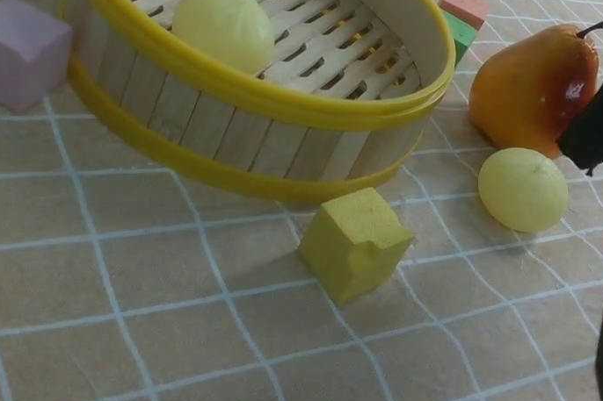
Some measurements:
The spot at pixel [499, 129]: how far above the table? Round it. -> 2 cm
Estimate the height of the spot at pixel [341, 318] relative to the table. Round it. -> 0 cm
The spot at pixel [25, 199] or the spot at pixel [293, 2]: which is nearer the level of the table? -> the spot at pixel [25, 199]
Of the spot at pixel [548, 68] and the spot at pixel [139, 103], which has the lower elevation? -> the spot at pixel [139, 103]
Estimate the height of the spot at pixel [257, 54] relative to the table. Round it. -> 4 cm
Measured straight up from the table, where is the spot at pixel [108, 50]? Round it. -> 4 cm
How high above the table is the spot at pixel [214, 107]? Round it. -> 4 cm
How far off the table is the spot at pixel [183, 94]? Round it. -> 4 cm
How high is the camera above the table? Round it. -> 27 cm
